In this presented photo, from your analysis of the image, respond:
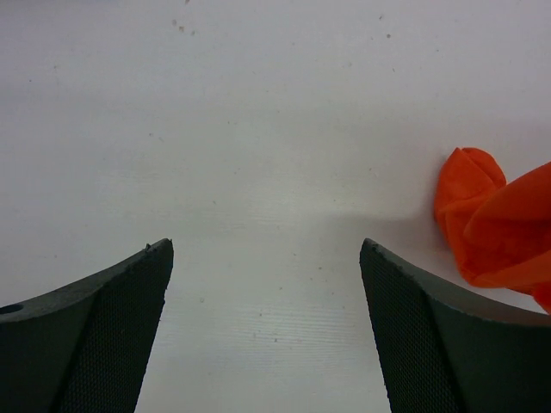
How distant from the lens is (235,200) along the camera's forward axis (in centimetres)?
37.5

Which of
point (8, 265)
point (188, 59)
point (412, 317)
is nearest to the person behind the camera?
point (412, 317)

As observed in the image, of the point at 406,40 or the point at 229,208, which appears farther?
the point at 406,40

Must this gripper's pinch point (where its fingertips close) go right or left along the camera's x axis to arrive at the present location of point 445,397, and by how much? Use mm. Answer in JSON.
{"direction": "right", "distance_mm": 46}

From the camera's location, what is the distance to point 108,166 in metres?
0.356

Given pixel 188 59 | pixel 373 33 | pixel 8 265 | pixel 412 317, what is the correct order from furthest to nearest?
pixel 373 33, pixel 188 59, pixel 8 265, pixel 412 317

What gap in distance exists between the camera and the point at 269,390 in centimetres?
35.7

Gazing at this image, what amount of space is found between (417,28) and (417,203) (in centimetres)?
23.5

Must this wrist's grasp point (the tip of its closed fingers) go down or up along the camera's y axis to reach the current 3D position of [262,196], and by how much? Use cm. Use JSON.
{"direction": "up", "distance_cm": 3.9}

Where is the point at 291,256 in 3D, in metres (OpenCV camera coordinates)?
(0.012, 0.053, 0.378)

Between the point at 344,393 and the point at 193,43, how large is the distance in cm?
43.4

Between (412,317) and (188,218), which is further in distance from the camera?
(188,218)

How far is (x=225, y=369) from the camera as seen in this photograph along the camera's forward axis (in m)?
0.352

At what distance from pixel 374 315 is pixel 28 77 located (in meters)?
0.418

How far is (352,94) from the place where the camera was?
1.359 feet

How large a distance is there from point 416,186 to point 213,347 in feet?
0.990

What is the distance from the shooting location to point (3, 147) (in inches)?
13.40

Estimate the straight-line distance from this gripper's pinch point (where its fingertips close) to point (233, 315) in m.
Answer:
0.234

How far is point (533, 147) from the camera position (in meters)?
0.450

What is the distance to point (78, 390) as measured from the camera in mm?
80

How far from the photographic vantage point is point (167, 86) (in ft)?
1.236

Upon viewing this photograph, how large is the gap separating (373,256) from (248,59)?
1.105 ft

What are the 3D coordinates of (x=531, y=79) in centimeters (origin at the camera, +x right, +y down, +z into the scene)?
(35.0, -18.1, 46.3)

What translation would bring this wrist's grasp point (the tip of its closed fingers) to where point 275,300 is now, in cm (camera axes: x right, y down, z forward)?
(0.2, 7.6, 22.1)

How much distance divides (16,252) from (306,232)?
29.8 centimetres

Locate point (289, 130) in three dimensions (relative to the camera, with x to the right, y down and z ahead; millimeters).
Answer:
(10, -93, 395)
